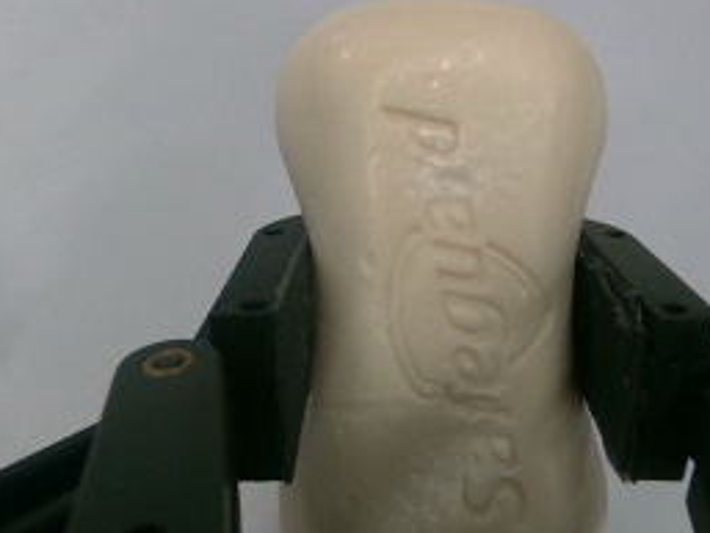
Prompt: distance from camera to the spot at column 465, row 528 in inches?
Response: The spot at column 465, row 528 sits about 2.9in away.

Prompt: The spot at column 316, row 512 is how far from the camera in inches?
Response: Estimated at 3.1in.

Prompt: Find the depth of the spot at column 12, row 307. Answer in inches.
Response: I'd say 7.2in.

